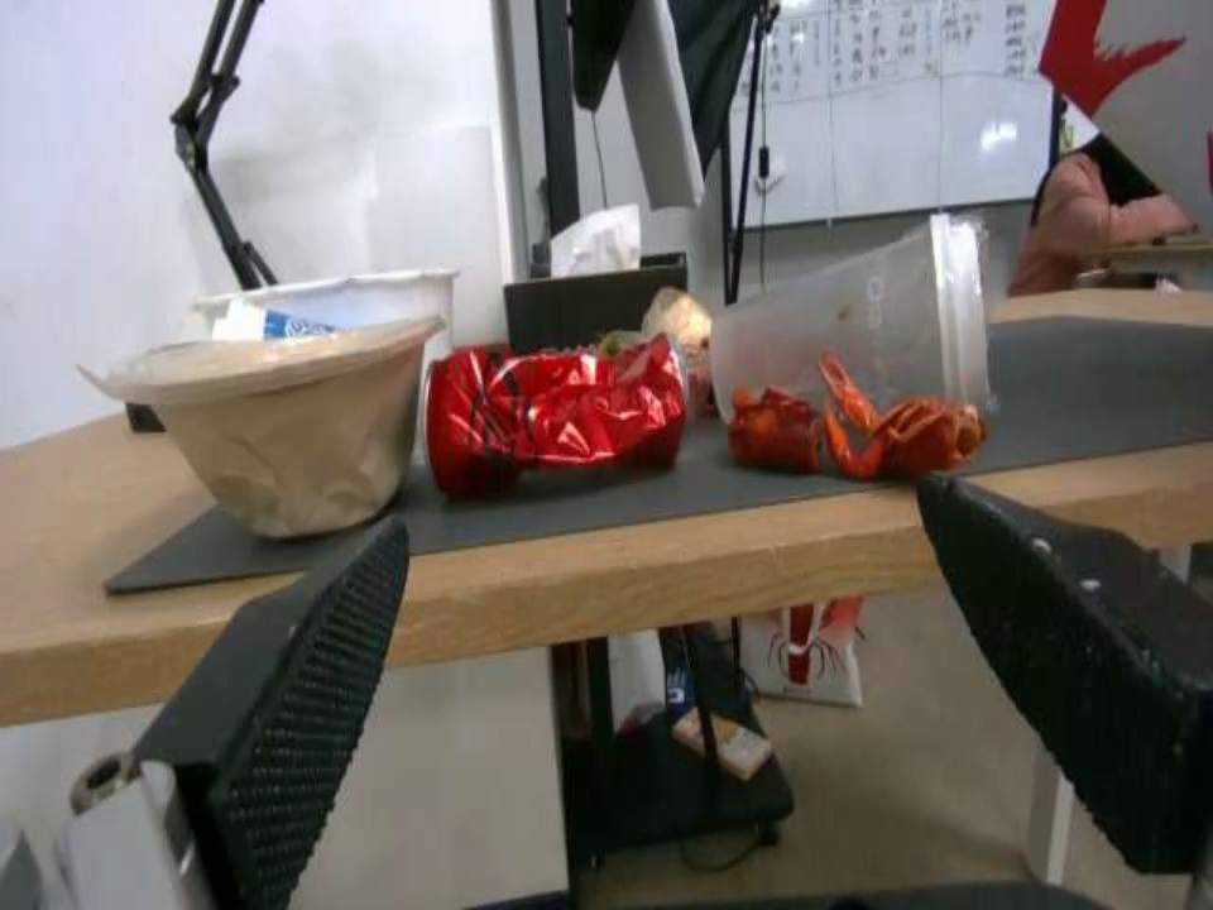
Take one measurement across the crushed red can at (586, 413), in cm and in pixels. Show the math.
Physical size ≈ 12.9 cm
Edge pixels: (426, 424), (685, 407)
Size in pixels = √((685 - 426)² + (424 - 407)²) = 260 px
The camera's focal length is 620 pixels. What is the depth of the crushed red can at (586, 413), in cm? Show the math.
Depth = focal length · physical size / size in pixels = 620 · 12.9 / 260 = 30.8 cm
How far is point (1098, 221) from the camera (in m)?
1.656
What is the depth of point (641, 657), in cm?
124.3
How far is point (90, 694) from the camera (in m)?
0.227
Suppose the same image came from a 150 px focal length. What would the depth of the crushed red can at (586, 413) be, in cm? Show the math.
Depth = focal length · physical size / size in pixels = 150 · 12.9 / 260 = 7.4 cm
